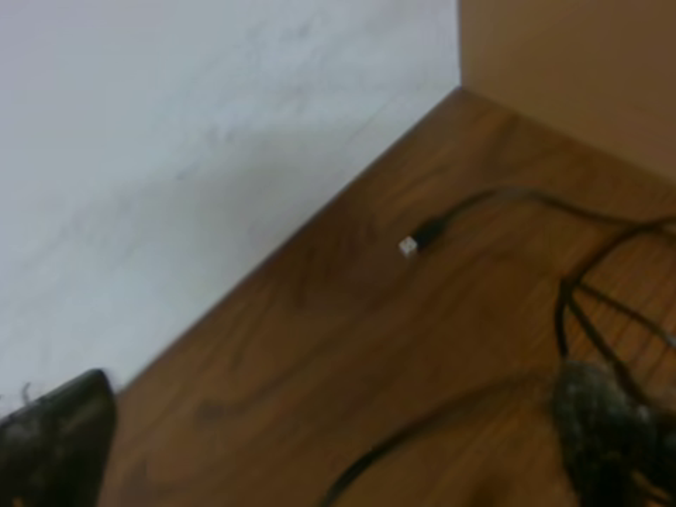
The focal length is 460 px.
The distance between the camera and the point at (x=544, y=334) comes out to 34.0cm.
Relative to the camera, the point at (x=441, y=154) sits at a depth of 45.4cm.
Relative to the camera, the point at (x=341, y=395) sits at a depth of 35.2cm.
